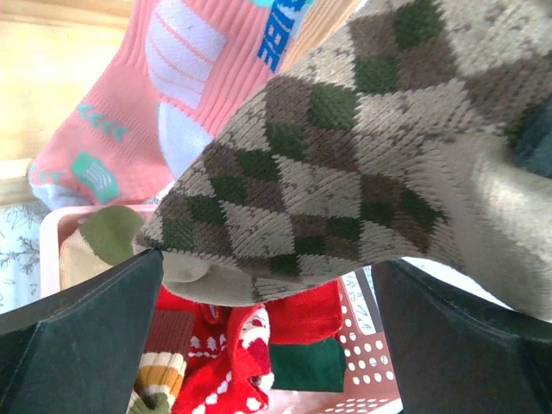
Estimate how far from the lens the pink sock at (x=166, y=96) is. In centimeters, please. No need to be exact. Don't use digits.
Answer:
Twenty-one centimetres
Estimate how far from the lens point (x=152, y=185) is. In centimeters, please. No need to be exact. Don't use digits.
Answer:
Twenty-eight centimetres
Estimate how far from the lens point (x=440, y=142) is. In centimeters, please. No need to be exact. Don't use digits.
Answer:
Eight centimetres
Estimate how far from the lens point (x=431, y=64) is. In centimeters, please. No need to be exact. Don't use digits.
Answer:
Eight centimetres
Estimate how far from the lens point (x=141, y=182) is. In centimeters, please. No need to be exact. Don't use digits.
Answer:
Twenty-eight centimetres
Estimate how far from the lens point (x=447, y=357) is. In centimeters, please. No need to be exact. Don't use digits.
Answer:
Nine centimetres
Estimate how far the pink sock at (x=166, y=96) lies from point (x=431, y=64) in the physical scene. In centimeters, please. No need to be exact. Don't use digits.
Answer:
Seventeen centimetres
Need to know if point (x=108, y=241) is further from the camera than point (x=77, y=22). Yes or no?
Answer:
No
